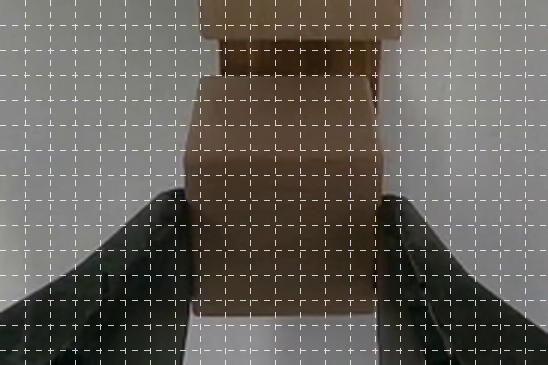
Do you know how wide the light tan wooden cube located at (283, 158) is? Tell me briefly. Maybe 2.9 cm.
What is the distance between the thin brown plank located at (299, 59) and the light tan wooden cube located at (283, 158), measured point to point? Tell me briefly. Roughly 2.0 cm.
